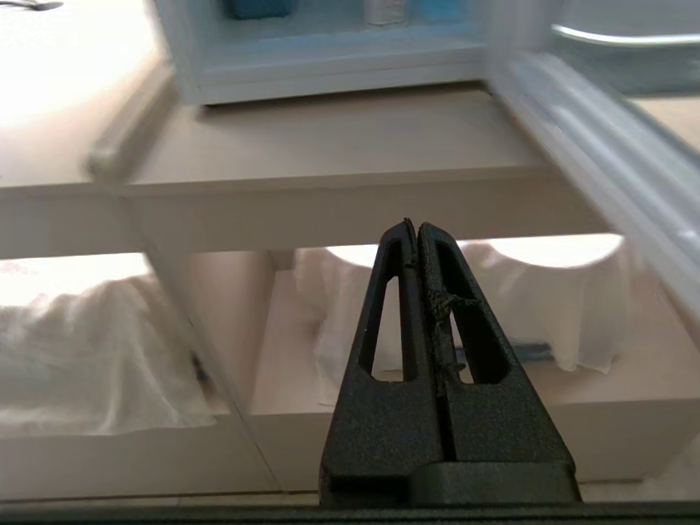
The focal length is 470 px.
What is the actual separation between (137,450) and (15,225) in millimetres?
576

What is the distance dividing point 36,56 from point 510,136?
70.6cm

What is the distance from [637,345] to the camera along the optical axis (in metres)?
0.84

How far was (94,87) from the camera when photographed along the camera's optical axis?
0.63 metres

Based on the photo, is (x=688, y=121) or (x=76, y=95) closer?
(x=688, y=121)

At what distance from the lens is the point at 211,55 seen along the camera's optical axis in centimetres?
52.9

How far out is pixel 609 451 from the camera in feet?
3.00

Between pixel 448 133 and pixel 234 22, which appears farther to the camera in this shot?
pixel 234 22

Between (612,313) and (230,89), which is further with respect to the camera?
(612,313)

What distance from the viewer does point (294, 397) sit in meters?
0.84

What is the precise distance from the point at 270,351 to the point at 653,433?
0.74 metres

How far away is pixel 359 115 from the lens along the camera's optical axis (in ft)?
1.72

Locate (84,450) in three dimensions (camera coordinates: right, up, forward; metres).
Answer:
(-0.505, -0.358, 0.928)

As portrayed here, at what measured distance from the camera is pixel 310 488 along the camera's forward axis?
1.06m

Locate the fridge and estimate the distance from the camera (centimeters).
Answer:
(317,66), 51.9 centimeters

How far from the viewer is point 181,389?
0.82 meters

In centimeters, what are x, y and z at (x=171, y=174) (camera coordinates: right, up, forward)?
(-17.4, 8.6, 47.5)

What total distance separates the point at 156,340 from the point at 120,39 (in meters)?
0.48
